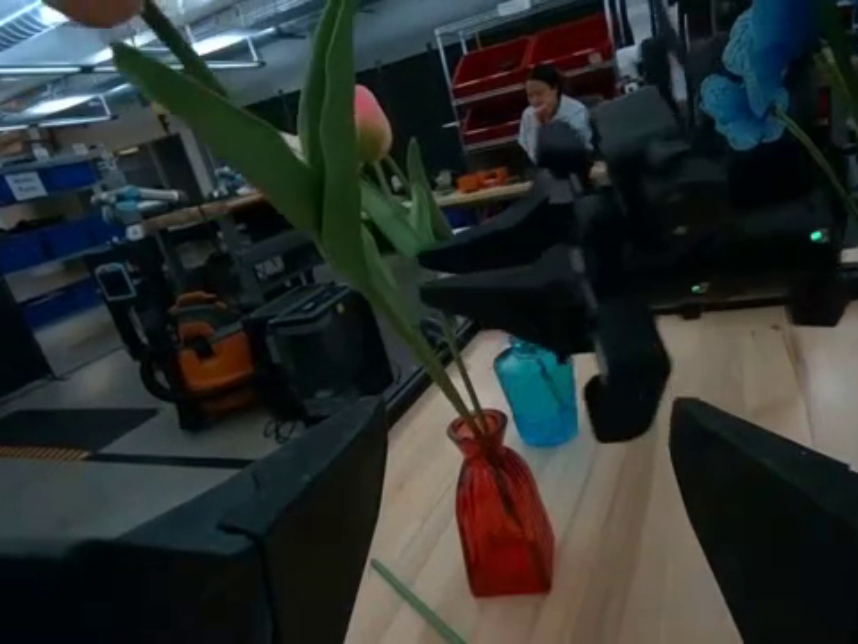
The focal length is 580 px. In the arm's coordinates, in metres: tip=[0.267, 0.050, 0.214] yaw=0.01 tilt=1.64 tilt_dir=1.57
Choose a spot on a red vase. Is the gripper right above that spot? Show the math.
Red vase: pixel (501, 516)
Going straight down, the gripper lands: below the image
Gap right in the image ≈ -0.032 m
Gap up in the image ≈ 0.187 m
Image right, in the arm's axes = (cos(yaw), sin(yaw)) = (cos(0.01), sin(0.01)) = (1.000, 0.010)
Image up, in the arm's axes = (-sin(yaw), cos(yaw)) = (-0.010, 1.000)
Move = gap right · image right + gap up · image up = -0.032 · (1.000, 0.010) + 0.187 · (-0.010, 1.000) = (-0.034, 0.187) m
Goal = tip + move = (0.267, 0.050) + (-0.034, 0.187) = (0.233, 0.237) m
Length of the move = √((-0.034)² + 0.187²) = 0.190 m
Lined up (within 0.02 m)? 0.190 ≥ 0.02, so no
